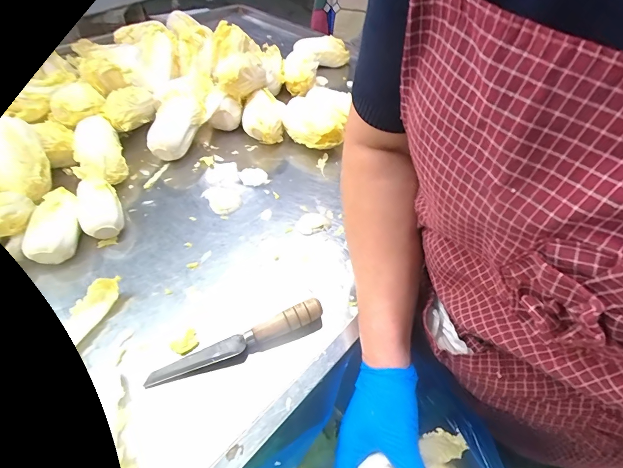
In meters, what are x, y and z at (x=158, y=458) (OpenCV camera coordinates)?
(-0.142, 0.209, 0.309)

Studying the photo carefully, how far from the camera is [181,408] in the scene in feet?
1.110

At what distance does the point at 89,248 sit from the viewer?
0.464 m

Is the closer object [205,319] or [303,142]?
[205,319]

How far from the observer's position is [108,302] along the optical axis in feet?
1.319

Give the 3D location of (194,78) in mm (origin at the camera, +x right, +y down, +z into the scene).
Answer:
(-243, -324, 693)

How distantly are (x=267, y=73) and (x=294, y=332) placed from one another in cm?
54.7

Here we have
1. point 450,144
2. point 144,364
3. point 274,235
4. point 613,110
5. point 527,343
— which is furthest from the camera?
point 274,235

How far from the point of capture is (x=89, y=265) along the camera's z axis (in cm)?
45.0

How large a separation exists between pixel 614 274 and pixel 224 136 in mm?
637

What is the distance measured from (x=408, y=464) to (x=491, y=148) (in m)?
0.274

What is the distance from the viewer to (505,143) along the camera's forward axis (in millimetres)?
158

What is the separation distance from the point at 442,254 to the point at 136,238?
420mm

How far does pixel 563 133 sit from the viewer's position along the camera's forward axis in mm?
143

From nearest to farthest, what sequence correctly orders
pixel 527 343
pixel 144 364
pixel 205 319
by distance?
pixel 527 343
pixel 144 364
pixel 205 319

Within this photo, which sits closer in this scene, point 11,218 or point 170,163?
point 11,218

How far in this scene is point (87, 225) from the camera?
1.489 ft

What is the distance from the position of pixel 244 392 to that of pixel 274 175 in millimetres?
356

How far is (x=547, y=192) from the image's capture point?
0.509ft

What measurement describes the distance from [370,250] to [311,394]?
15.8cm

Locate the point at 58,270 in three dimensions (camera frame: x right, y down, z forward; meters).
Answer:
(-0.333, 0.048, 0.437)

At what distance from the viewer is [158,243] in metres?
0.482

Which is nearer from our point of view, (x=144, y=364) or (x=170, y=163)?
(x=144, y=364)
